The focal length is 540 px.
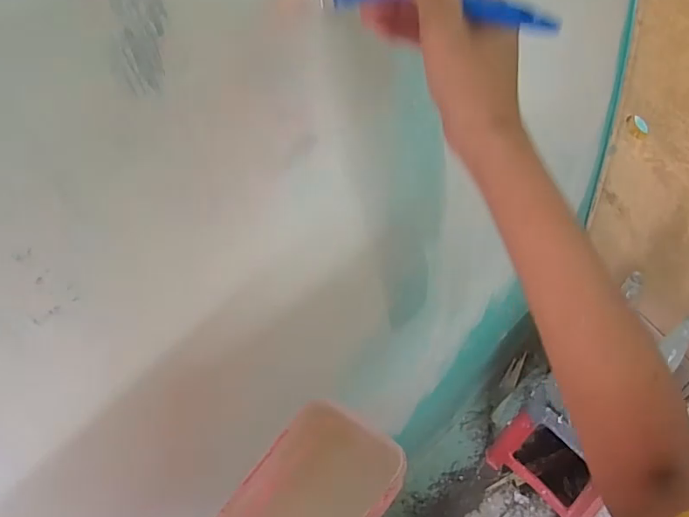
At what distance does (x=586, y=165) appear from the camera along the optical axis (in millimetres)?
1099

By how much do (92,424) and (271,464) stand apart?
6.38 inches

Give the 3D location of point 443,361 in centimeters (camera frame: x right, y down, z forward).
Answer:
(19.5, 19.8, 102.9)

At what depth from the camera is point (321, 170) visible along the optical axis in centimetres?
48.6

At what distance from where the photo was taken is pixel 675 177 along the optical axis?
0.94 m

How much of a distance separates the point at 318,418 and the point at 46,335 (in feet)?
0.81

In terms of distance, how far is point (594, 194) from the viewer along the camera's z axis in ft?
3.92

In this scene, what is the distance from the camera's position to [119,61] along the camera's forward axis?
0.29 meters

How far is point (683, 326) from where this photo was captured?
79.3 cm

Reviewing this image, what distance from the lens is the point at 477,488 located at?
4.313 ft

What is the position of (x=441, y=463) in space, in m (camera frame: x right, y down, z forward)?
(0.268, 0.544, 1.360)

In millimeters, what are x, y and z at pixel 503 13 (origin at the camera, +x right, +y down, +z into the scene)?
(94, -147, 286)

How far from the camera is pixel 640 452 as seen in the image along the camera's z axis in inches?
10.85

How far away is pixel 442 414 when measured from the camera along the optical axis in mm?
1387
